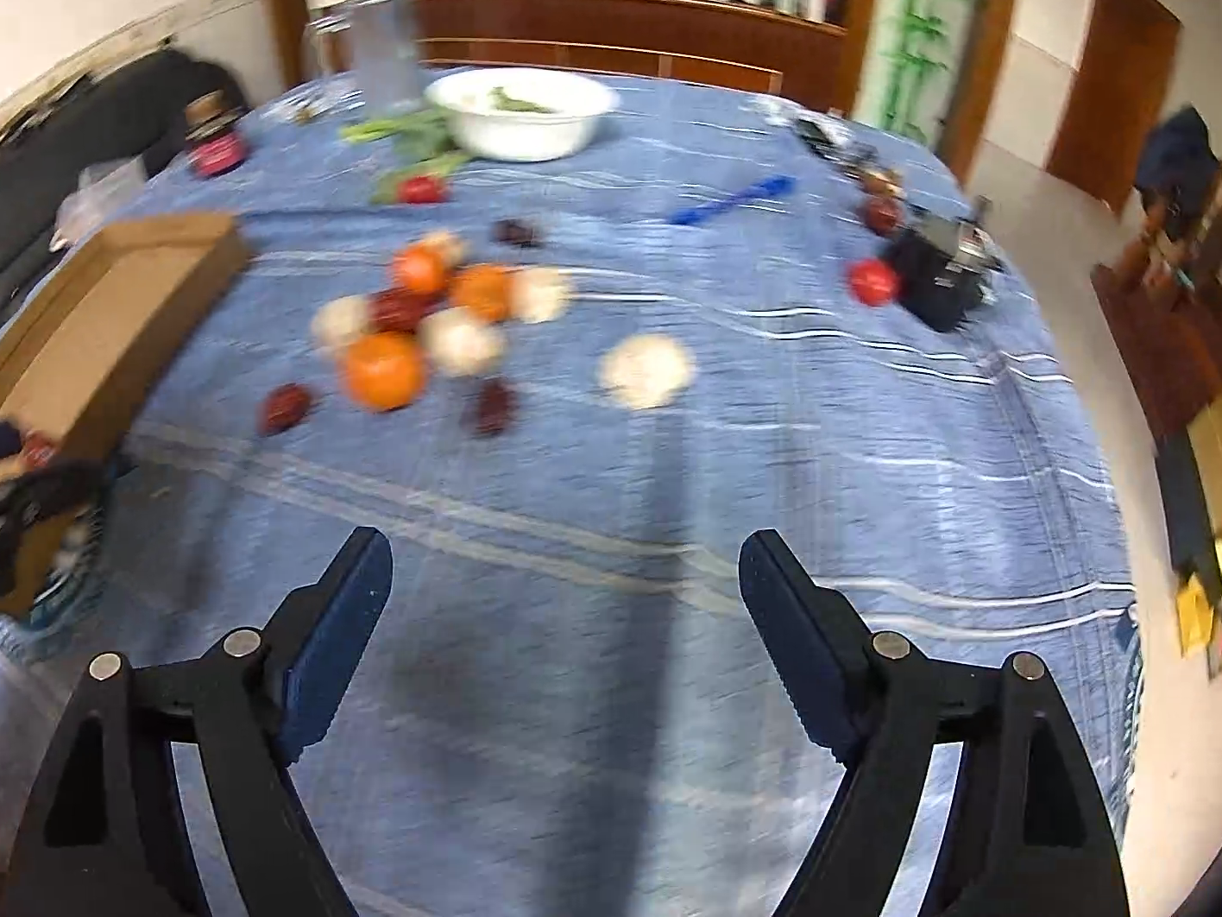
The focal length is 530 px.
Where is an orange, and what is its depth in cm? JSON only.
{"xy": [382, 365], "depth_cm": 22.6}
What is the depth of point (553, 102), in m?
0.429
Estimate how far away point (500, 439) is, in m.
0.231
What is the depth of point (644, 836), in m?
0.123
